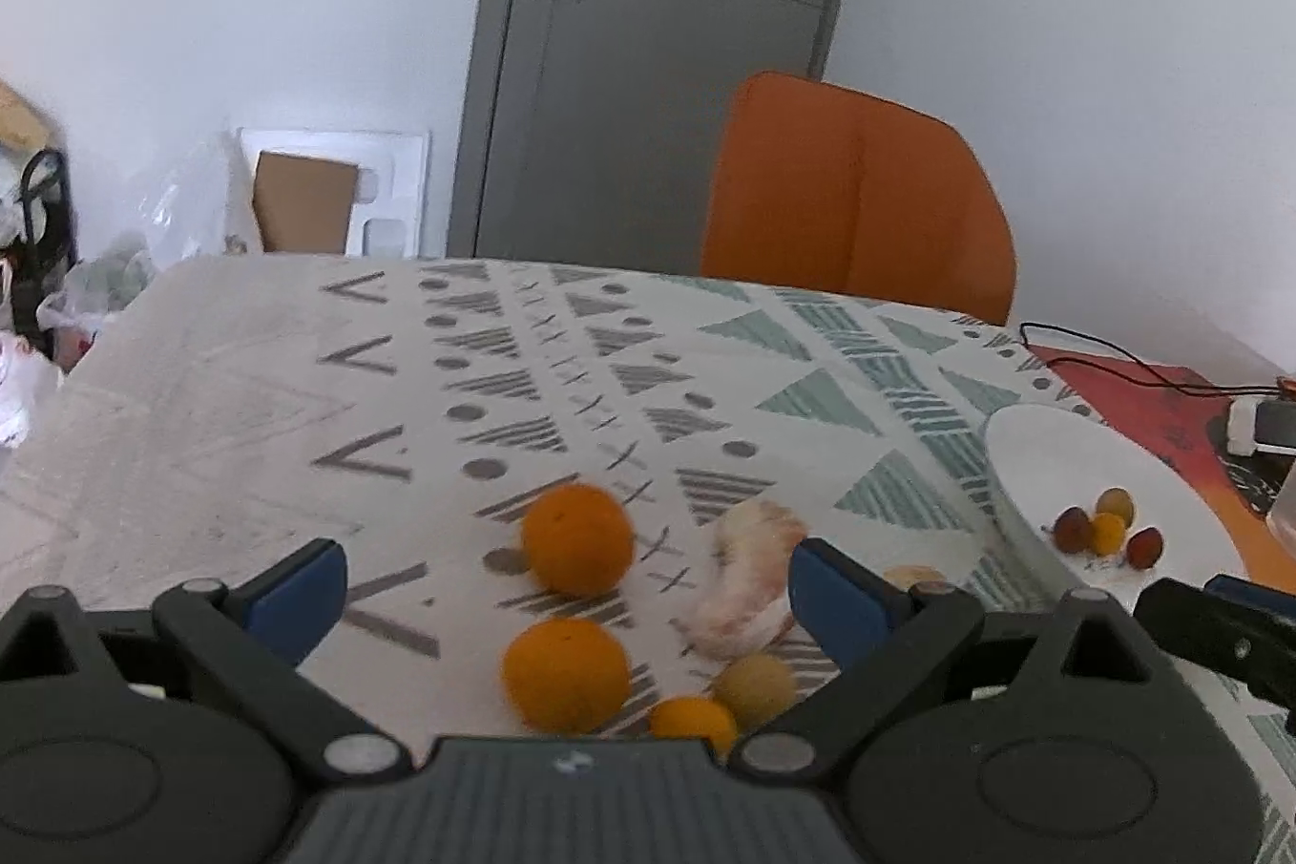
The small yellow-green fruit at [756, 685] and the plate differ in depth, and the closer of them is the small yellow-green fruit.
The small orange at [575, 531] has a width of 4.1 cm.
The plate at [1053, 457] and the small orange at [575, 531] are 32.6 cm apart.
